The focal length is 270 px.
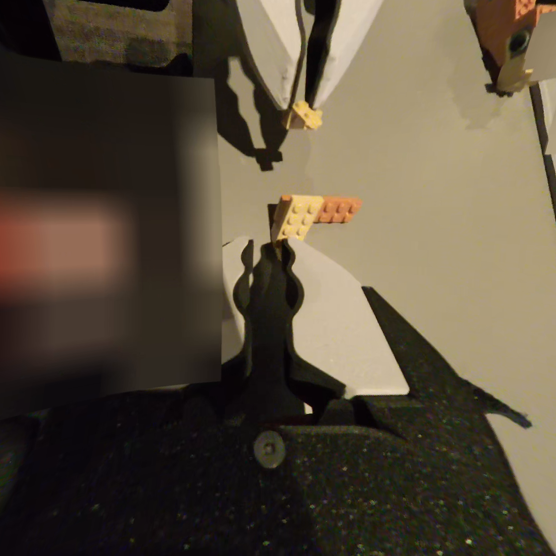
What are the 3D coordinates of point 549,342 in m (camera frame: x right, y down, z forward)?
(0.171, 0.039, 0.184)

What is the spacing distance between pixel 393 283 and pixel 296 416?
0.09m

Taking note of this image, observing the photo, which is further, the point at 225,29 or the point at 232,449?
the point at 225,29

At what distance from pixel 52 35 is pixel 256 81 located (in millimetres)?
342

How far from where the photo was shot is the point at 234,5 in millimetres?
85

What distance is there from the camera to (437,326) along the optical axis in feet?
0.56

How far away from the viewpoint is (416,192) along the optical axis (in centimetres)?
17.8

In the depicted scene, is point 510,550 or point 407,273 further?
point 407,273

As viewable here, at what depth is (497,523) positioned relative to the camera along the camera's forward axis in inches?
1.91

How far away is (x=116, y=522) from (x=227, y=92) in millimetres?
191

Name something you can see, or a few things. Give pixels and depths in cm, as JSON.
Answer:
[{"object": "yellow plate", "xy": [297, 218], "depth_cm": 13.5}, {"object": "orange plate", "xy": [339, 211], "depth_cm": 15.3}]

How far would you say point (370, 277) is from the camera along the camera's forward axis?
6.46 inches

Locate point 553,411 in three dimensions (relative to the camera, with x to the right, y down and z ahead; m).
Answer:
(0.165, 0.079, 0.178)

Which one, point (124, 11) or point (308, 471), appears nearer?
point (308, 471)

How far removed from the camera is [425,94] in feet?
0.62

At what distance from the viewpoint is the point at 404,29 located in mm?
194

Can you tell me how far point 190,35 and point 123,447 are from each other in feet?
4.52

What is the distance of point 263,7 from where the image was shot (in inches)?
3.18
